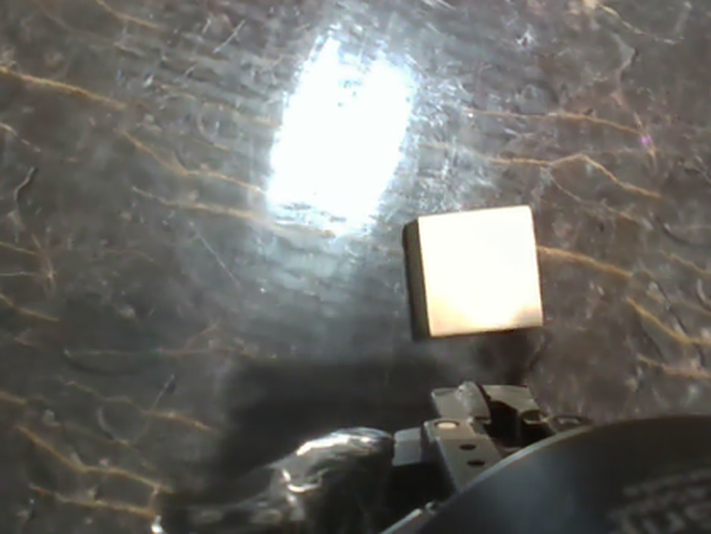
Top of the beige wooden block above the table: 5 cm
